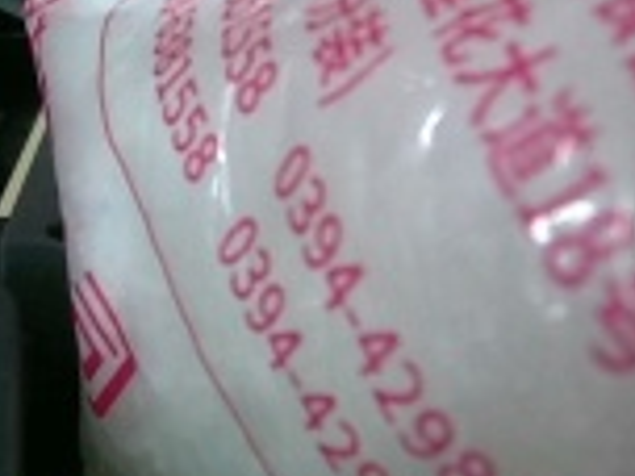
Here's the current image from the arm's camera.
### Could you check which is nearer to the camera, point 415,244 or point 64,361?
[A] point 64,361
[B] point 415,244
[B]

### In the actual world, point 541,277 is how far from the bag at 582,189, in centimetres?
0.5 cm

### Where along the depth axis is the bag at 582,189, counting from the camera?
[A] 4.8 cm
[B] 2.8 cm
[A]

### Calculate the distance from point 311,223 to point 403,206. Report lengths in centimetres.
0.6 cm

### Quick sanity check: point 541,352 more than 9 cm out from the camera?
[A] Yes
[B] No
[B]

